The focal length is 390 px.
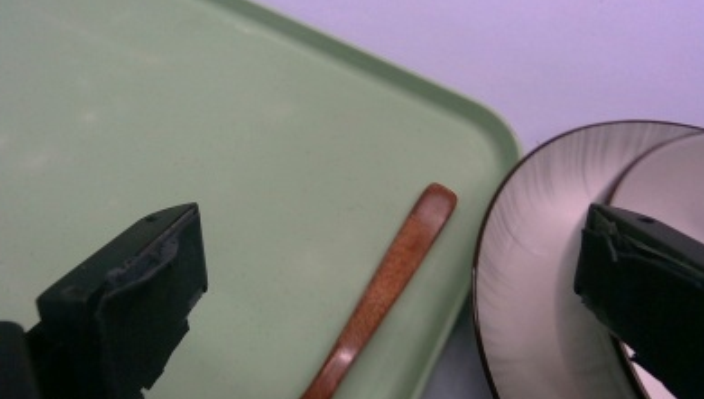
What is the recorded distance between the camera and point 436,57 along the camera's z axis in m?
0.24

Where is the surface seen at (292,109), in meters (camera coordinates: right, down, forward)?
(-0.031, -0.048, 0.209)

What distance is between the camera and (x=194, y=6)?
24.8 centimetres

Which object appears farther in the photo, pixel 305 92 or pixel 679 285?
pixel 305 92

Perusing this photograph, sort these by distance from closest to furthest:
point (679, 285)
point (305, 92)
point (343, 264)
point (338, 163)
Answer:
1. point (679, 285)
2. point (343, 264)
3. point (338, 163)
4. point (305, 92)

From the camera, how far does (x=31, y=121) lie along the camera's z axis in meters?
0.20

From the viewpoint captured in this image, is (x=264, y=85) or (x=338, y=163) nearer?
(x=338, y=163)

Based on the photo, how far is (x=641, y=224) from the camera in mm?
78

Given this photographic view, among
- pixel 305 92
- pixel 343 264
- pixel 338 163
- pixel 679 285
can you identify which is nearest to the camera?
pixel 679 285

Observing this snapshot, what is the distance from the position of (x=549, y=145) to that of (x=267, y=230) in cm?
12.8

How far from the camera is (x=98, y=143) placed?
0.643 ft

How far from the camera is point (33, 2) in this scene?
0.809ft

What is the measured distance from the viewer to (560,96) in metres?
0.22

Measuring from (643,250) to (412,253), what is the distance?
99 millimetres

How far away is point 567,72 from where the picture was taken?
0.761 ft

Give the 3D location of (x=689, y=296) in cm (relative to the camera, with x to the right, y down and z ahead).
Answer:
(5.7, 1.6, 6.5)

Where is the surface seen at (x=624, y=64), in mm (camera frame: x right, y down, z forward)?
(167, -83, 237)

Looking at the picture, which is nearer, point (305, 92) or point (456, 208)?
point (456, 208)

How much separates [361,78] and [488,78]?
2.94 inches

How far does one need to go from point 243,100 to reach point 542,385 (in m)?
0.19

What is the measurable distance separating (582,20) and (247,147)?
0.23 metres

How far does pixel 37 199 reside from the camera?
0.592 feet

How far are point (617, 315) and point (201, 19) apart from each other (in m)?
0.26
